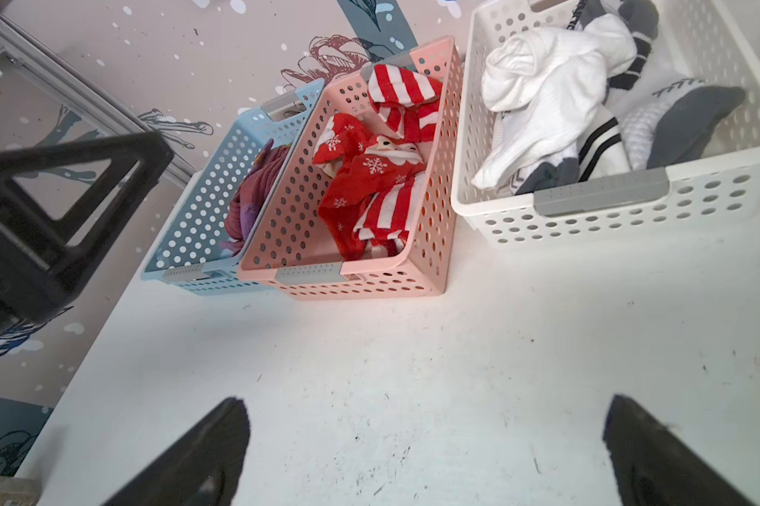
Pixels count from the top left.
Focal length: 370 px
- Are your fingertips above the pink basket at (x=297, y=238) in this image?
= Nope
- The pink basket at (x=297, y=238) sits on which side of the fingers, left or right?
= left
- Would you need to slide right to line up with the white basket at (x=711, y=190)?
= Yep
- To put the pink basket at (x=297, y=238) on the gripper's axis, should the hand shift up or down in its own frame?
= Down
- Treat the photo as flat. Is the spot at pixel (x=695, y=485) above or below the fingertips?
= Below
